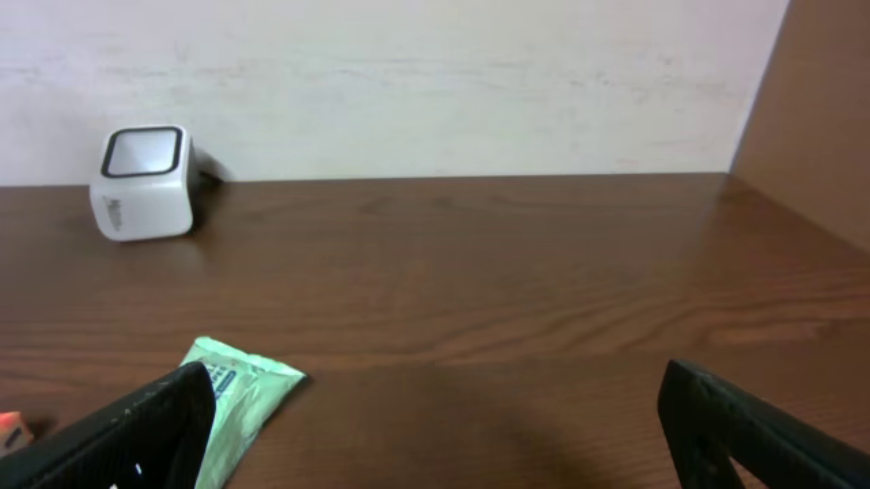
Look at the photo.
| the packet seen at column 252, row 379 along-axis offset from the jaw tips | 14 cm |
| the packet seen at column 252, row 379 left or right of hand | left |
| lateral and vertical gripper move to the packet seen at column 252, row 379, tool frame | left by 11 cm, then down by 12 cm |
